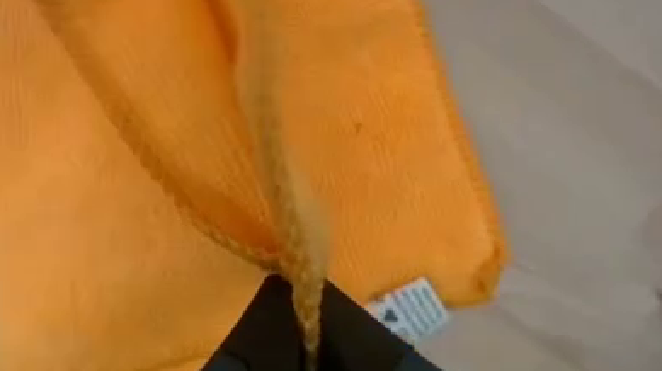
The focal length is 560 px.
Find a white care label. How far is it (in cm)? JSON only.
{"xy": [407, 308], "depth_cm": 17.5}
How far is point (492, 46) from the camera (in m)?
0.188
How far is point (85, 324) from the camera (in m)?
0.149
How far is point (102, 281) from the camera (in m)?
0.149
